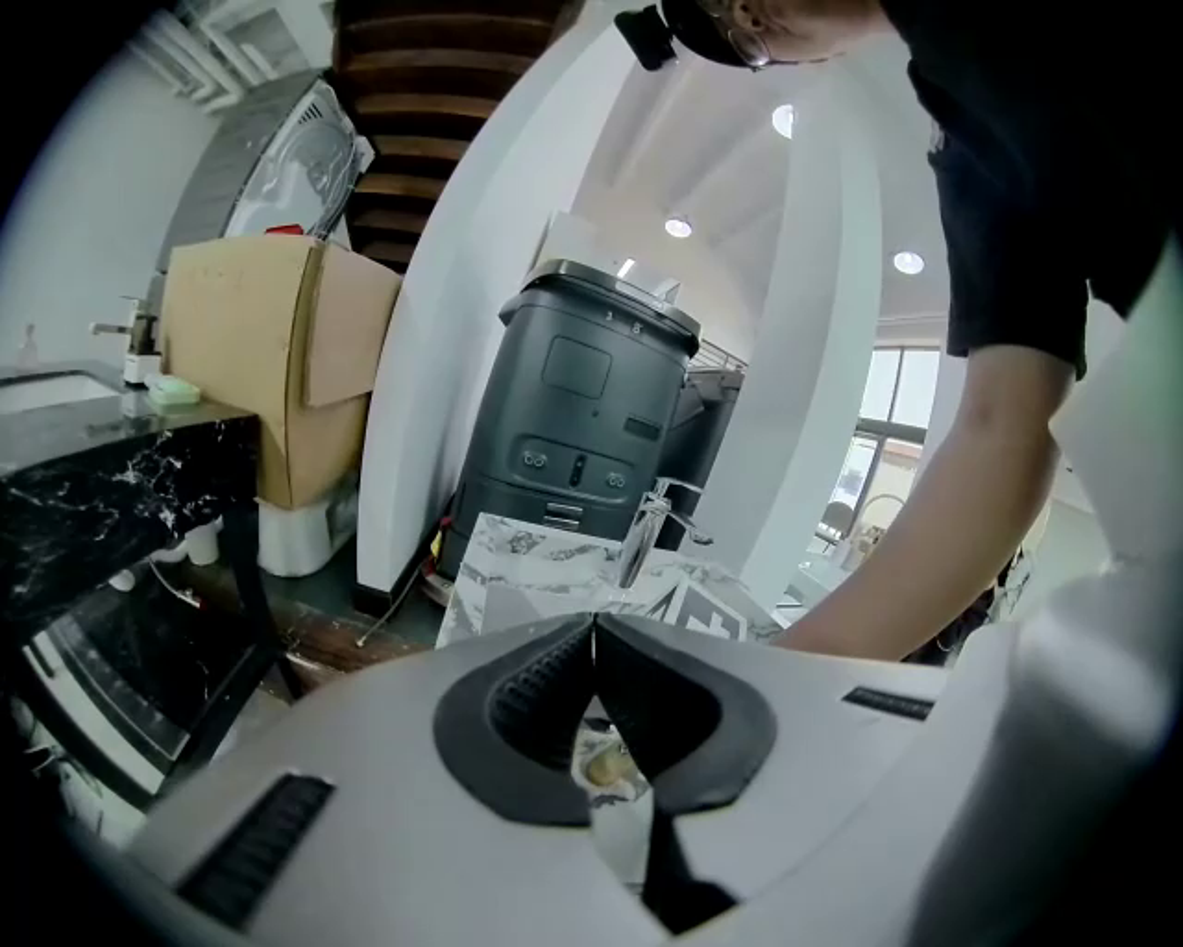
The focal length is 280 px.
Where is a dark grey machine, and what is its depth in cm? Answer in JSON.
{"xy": [583, 409], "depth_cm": 68.8}
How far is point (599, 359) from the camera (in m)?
0.664
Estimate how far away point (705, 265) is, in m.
4.147
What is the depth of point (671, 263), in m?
4.114
